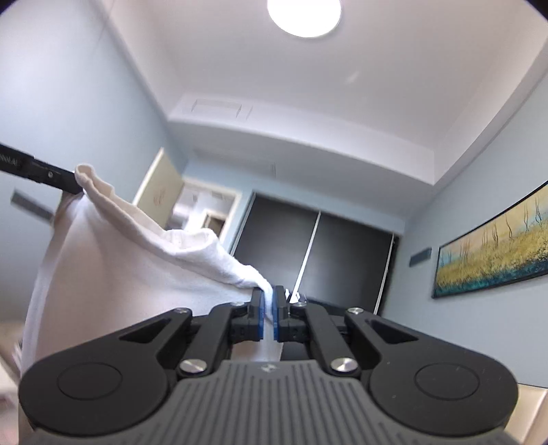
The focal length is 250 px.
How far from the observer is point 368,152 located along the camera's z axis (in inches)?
77.49

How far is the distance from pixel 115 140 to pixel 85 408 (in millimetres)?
2316

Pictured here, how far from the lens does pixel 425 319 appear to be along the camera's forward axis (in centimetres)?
162.2

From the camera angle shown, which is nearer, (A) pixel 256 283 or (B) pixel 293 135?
(A) pixel 256 283

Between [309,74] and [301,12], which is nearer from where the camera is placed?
[301,12]

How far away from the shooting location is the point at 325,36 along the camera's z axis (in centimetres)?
129.0

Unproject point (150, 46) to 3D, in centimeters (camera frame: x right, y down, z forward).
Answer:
(-102.8, -156.8, 159.2)

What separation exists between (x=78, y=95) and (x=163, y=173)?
3.955 ft

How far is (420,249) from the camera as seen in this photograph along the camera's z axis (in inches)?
83.27

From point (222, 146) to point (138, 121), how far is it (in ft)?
3.03

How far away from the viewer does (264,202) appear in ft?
10.11

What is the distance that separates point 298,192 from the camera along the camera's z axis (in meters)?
3.01

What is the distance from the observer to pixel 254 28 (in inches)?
54.31

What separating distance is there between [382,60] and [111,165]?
223.6 cm

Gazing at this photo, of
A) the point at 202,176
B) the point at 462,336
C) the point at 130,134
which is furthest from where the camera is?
the point at 202,176

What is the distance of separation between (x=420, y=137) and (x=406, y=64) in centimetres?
75.0

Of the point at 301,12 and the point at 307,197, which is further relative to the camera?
the point at 307,197

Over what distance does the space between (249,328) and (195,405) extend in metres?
0.05

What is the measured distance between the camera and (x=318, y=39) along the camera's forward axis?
1324mm

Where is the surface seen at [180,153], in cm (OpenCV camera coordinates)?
(-105.3, -90.4, 278.8)

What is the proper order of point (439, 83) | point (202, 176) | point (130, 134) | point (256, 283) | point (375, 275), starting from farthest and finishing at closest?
point (202, 176) > point (375, 275) > point (130, 134) > point (439, 83) > point (256, 283)

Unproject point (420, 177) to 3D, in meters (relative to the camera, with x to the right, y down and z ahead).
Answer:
(1.271, -0.447, 1.875)

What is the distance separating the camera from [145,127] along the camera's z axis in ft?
6.87
